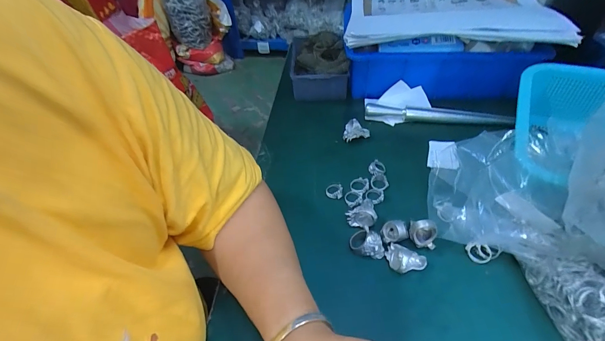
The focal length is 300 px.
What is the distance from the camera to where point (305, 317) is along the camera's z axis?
0.700 feet

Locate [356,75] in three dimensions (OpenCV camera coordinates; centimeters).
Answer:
(8.6, -15.0, 47.5)

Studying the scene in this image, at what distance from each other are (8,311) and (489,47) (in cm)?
54.3

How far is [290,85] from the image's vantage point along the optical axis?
0.497 meters

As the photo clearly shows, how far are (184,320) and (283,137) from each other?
31.0cm

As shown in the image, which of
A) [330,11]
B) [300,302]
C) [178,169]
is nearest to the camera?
[178,169]

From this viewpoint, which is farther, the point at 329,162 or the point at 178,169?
the point at 329,162

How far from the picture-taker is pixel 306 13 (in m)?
2.360

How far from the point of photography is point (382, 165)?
0.408m

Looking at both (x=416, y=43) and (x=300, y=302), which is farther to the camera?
(x=416, y=43)

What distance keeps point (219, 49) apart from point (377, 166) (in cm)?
243.9

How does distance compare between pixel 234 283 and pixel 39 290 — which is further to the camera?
pixel 234 283

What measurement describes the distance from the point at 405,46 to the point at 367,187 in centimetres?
22.6

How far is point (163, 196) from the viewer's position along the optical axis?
192mm

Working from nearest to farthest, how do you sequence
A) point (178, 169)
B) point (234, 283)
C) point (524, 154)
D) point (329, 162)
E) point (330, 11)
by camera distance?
point (178, 169)
point (234, 283)
point (524, 154)
point (329, 162)
point (330, 11)

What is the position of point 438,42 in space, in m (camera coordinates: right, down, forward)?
(0.193, -0.182, 0.427)

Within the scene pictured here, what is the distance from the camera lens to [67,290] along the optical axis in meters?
0.141

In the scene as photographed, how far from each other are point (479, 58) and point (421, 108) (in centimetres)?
10.8

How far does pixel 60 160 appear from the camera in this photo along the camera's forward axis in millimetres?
137

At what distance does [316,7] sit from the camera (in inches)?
91.20

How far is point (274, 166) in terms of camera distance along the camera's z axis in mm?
427

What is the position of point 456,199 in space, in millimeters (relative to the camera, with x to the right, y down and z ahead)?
(170, 32, 331)
